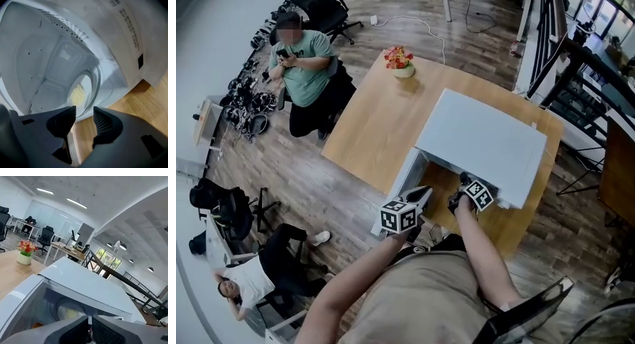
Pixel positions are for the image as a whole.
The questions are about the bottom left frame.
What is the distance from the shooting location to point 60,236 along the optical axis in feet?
15.73

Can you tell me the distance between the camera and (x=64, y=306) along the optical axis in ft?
1.14

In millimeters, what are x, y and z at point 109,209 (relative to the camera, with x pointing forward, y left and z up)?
(3340, -1121, 2380)

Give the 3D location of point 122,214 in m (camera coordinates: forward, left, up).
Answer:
(1.595, -0.837, 1.073)

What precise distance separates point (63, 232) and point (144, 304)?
5153 millimetres

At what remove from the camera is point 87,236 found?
16.988 feet

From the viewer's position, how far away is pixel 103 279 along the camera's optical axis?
1.378 feet

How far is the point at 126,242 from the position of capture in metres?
5.28

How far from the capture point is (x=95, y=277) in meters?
0.39

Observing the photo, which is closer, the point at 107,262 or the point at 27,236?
the point at 27,236

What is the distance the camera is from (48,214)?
4.40m

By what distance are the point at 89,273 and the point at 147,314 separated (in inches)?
56.42

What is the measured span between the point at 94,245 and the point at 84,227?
142.0 centimetres

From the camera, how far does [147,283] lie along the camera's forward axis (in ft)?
14.81

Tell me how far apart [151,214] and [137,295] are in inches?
202.13

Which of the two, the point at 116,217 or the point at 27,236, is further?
the point at 27,236

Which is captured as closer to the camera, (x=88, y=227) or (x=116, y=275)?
(x=116, y=275)
